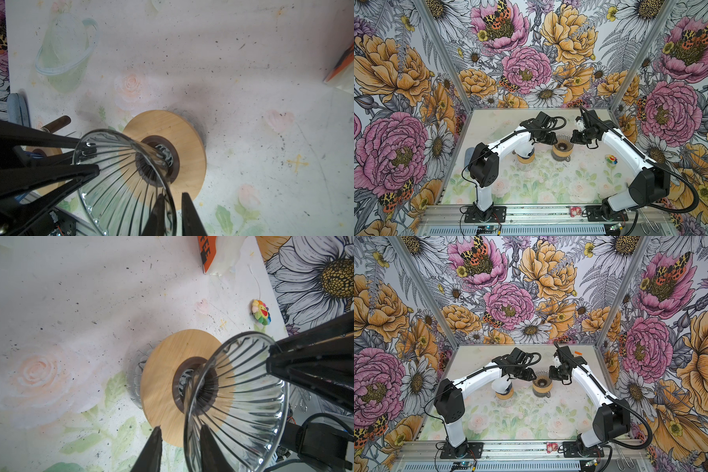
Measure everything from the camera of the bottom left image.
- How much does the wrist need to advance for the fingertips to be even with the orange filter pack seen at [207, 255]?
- 27.9 cm
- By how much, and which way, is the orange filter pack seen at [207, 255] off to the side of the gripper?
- Right by 5.7 cm
